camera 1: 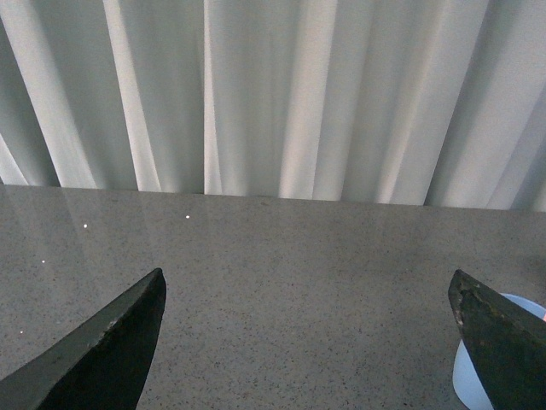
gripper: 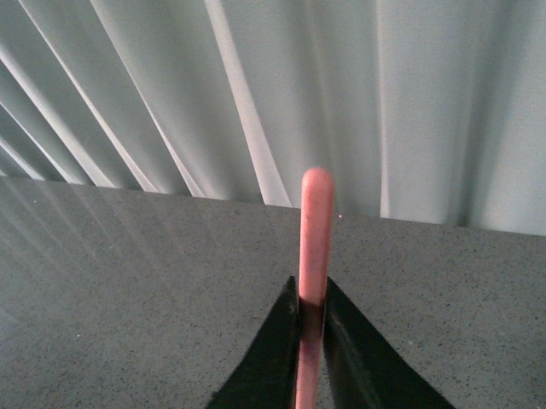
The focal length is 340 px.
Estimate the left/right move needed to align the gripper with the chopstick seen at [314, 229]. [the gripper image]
0.2 centimetres to the right

